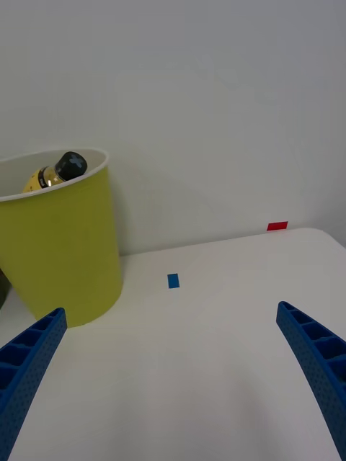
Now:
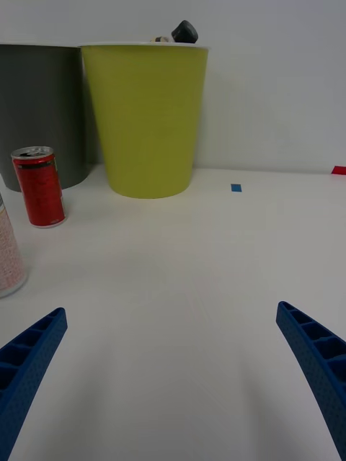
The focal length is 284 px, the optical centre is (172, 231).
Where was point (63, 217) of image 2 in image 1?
out of view
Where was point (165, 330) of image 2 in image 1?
out of view
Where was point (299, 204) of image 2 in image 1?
[240, 292]
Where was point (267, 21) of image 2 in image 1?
[166, 108]
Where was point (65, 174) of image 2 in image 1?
out of view
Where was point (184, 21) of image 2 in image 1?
[67, 154]
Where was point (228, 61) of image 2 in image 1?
[136, 150]
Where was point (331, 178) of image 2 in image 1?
[268, 236]
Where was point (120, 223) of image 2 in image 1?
[45, 384]
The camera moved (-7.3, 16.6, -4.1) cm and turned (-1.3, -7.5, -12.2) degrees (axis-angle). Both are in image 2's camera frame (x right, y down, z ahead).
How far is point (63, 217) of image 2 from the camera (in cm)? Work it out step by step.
In image 1: out of view, so can't triangulate
Estimated depth ≈ 42.4 cm
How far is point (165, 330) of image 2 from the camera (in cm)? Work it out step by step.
In image 1: out of view, so can't triangulate
Estimated depth ≈ 25.9 cm
